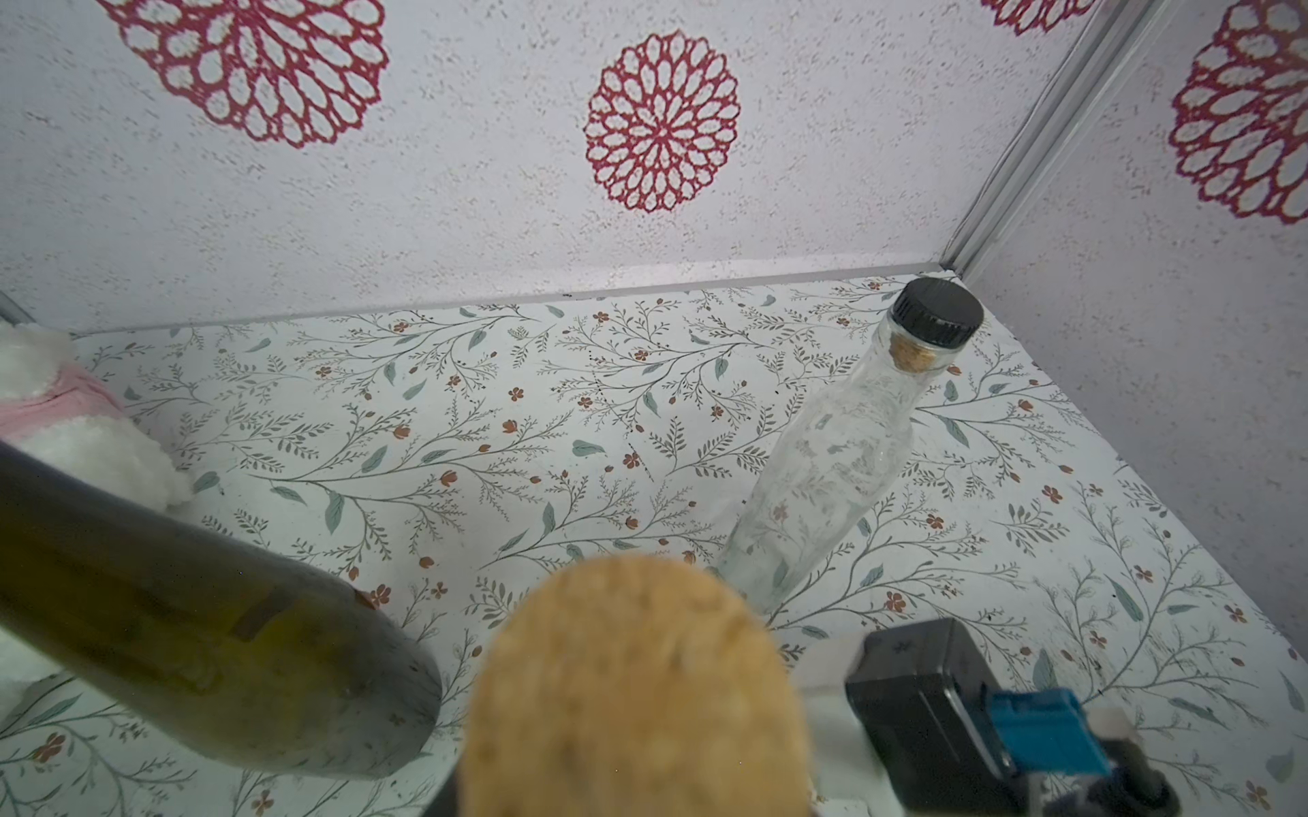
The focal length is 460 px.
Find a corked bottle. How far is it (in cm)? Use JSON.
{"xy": [842, 449], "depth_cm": 23.6}
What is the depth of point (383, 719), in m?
0.25
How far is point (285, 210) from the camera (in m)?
0.49
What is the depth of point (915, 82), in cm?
50.8
